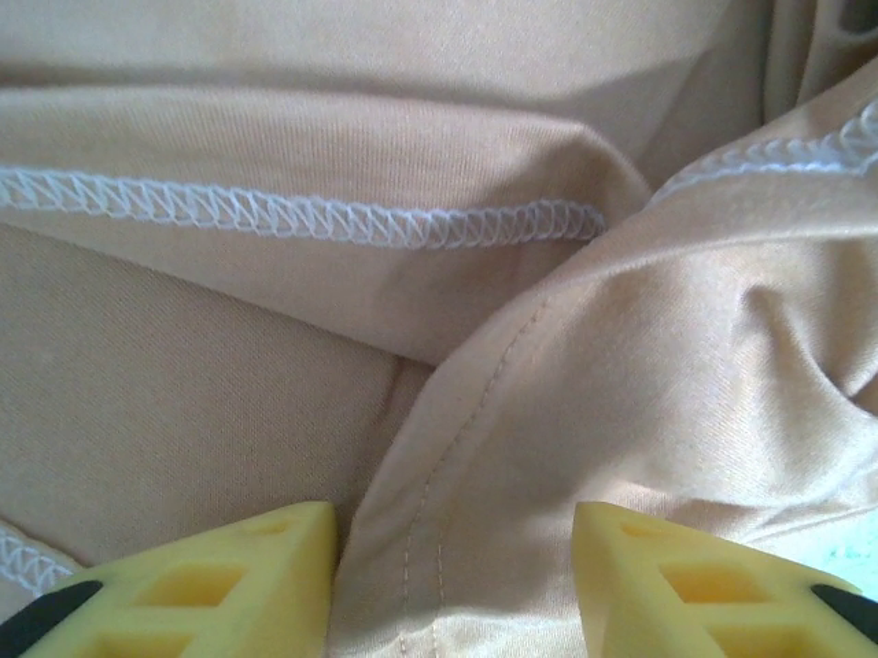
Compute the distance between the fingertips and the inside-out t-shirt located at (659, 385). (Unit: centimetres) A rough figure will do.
About 4cm

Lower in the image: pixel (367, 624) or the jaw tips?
Pixel (367, 624)

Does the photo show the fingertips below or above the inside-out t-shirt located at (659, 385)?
Below

